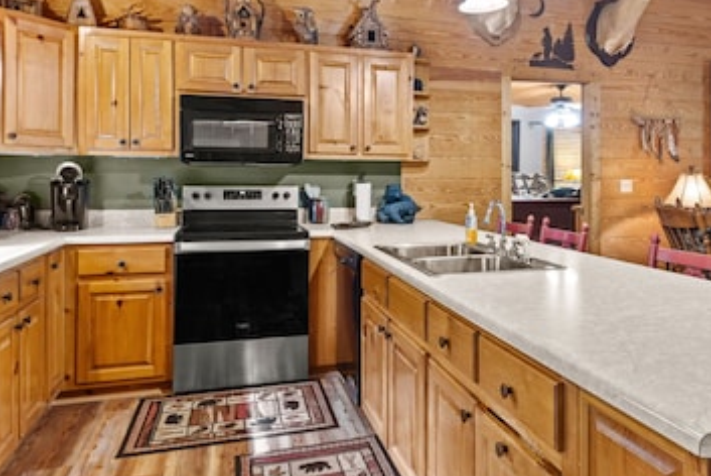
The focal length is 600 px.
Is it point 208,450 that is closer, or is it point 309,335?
point 208,450

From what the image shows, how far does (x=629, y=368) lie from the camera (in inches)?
40.0

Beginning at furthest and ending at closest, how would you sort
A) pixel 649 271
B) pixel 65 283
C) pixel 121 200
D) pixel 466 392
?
pixel 121 200, pixel 65 283, pixel 649 271, pixel 466 392

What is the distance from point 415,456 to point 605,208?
11.6 feet

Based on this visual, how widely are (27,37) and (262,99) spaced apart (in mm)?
1276

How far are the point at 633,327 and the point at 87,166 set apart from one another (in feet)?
11.8

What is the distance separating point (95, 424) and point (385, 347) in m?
1.63

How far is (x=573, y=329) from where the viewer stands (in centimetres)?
128

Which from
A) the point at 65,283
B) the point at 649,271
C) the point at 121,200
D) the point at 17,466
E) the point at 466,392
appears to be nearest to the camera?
the point at 466,392

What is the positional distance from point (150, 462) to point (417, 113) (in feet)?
9.12

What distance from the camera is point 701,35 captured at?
16.1 ft

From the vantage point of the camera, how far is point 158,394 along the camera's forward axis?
352 cm

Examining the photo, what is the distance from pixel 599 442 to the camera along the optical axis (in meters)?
1.04

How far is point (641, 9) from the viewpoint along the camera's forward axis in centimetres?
422

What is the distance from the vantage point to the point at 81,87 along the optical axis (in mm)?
3609

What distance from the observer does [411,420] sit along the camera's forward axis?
2136 mm

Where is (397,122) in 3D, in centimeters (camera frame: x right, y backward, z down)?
(30, -400, -79)

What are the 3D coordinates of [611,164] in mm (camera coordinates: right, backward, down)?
(2196, -4874, -631)

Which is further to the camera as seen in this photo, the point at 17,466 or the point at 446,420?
the point at 17,466

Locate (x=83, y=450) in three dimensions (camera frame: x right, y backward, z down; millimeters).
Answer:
(-1197, -2880, 941)

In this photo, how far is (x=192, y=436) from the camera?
2983 millimetres

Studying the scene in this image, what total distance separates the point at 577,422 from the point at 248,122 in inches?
119
